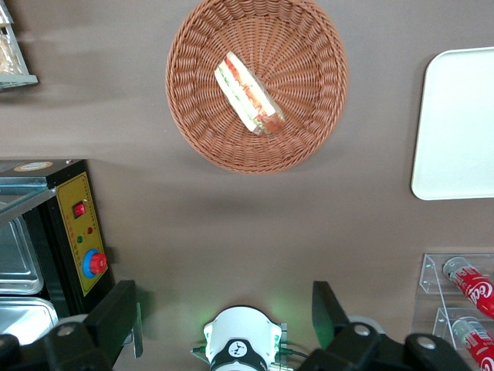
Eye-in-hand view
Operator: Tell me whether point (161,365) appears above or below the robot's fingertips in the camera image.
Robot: Below.
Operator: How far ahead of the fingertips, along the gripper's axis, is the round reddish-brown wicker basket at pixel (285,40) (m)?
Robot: 0.371 m.
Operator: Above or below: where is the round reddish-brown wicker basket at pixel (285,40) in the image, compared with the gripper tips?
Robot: Above.
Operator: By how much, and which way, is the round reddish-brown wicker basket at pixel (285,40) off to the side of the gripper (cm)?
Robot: Right 7.5 cm.
